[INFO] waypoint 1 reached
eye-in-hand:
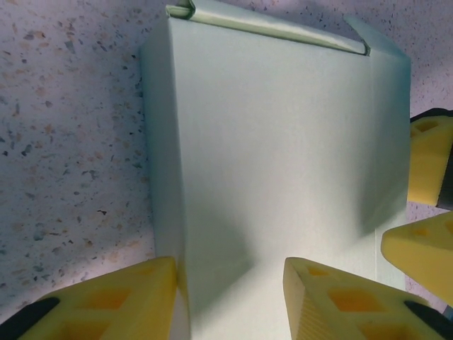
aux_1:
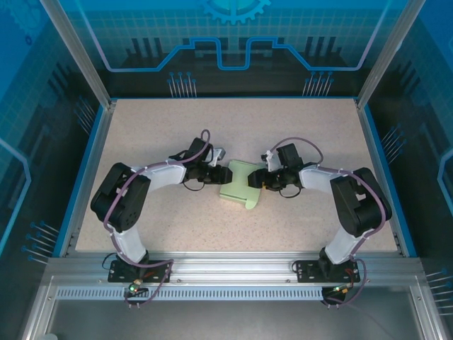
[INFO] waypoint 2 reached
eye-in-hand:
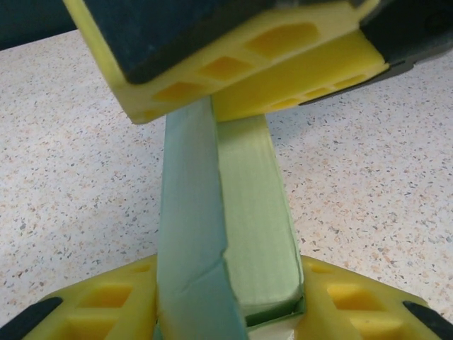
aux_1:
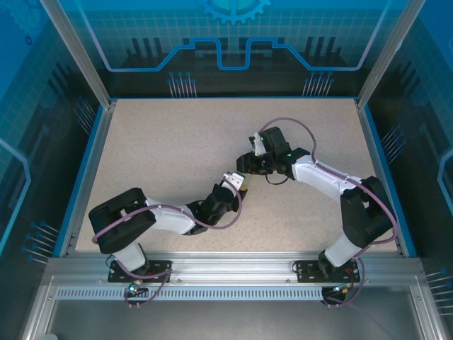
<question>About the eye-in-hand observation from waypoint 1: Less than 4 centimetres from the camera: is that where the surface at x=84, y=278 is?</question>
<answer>No</answer>
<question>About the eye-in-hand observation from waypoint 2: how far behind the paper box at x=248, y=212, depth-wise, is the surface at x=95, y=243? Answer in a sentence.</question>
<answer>Measured from the camera, the surface at x=95, y=243 sits behind the paper box at x=248, y=212 by 12 centimetres.</answer>
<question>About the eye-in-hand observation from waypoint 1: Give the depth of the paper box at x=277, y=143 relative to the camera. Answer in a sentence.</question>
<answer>From the look of it, the paper box at x=277, y=143 is 10 centimetres from the camera.</answer>
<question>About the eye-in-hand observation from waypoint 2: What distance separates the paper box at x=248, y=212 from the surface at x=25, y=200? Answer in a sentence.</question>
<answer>The 3D distance between the paper box at x=248, y=212 and the surface at x=25, y=200 comes to 23 centimetres.</answer>
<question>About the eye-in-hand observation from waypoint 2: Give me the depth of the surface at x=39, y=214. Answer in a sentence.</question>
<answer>From the look of it, the surface at x=39, y=214 is 21 centimetres from the camera.</answer>
